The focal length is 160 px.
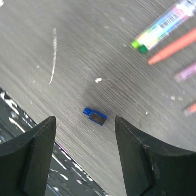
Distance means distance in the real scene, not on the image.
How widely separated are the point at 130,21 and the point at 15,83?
192 millimetres

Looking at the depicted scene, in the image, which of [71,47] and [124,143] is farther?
[71,47]

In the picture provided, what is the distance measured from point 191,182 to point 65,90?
0.666 feet

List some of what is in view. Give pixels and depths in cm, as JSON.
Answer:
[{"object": "blue pen cap", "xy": [94, 116], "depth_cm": 21.9}, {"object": "table", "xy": [80, 49], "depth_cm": 22.3}]

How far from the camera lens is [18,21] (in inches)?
9.07

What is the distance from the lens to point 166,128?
0.721 ft

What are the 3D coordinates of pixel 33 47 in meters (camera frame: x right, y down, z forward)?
(-0.096, -0.076, 0.232)

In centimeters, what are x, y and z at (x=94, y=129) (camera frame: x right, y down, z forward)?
(-0.5, 4.5, 23.3)

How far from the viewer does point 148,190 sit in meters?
0.075

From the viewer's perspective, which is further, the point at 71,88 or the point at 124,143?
the point at 71,88

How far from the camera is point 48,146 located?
120 mm

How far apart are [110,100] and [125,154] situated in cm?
12.0

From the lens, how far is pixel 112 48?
0.714 feet

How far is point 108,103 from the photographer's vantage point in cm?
22.7

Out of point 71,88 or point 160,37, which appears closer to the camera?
point 160,37

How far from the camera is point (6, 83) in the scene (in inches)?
9.63

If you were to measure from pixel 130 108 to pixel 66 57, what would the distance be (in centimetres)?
11.4

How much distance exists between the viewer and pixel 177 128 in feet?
0.715
